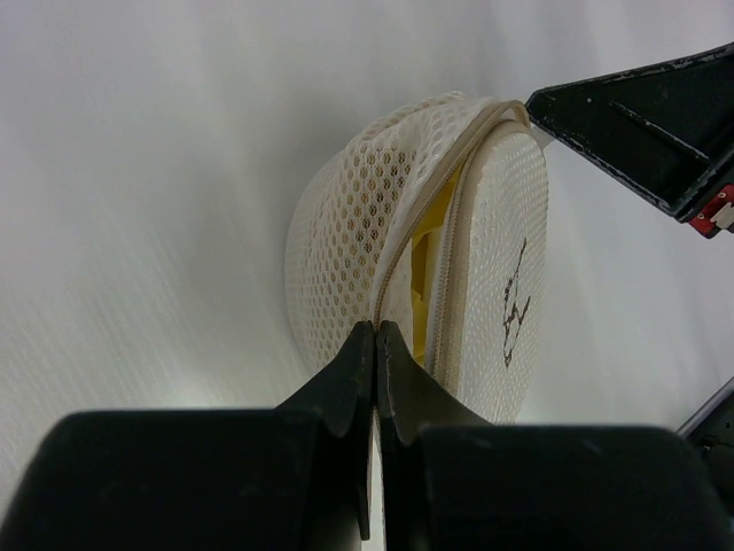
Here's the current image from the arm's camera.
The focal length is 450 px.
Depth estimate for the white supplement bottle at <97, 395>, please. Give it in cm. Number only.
not visible
